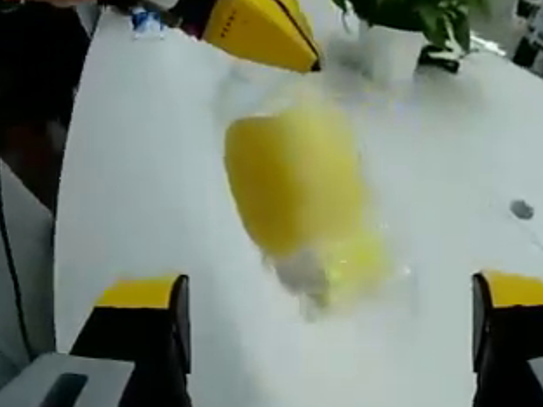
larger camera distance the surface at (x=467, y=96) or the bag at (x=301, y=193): The surface at (x=467, y=96).
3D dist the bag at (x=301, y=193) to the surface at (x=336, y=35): 95.6 centimetres.
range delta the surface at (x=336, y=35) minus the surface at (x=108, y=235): 55.8 centimetres.
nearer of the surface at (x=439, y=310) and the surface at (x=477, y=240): The surface at (x=439, y=310).
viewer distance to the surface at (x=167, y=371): 7.7 centimetres.
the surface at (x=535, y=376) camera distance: 5.3 centimetres.
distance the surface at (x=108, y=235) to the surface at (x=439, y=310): 37.9 centimetres.
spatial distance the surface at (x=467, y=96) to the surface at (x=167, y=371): 83.3 centimetres.
